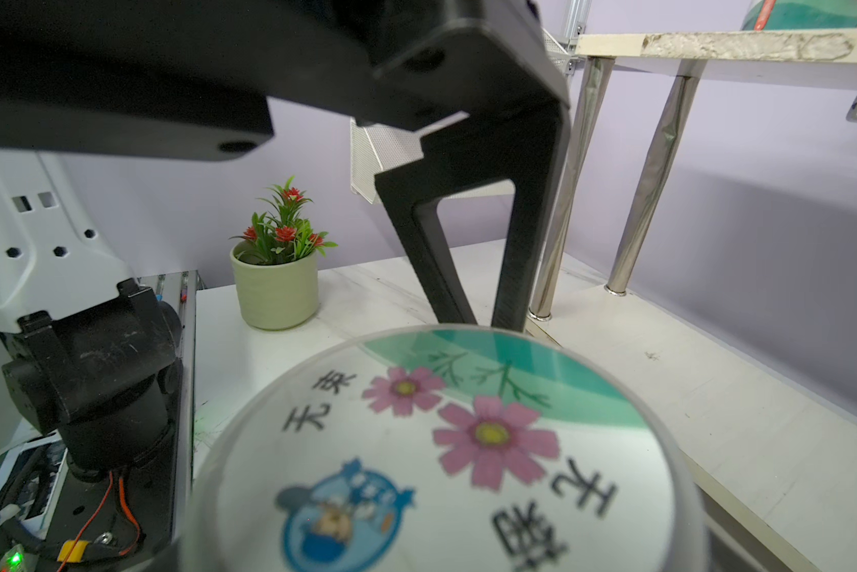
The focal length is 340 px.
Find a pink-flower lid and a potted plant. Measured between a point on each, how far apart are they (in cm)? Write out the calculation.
Pink-flower lid: at (444, 449), depth ≈ 5.6 cm
Potted plant: at (274, 262), depth ≈ 43.3 cm
Gap in the image plane ≈ 21.2 cm
Depth gap = 43.3 - 5.6 = 37.7 cm
Total distance = √(gap in the image plane² + depth gap²) = √(21.2² + 37.7²) = 43.3 cm
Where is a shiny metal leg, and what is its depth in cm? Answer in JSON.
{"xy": [597, 66], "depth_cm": 30.6}
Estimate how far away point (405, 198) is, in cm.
11.7
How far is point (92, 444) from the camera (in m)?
0.260
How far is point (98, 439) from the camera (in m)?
0.259
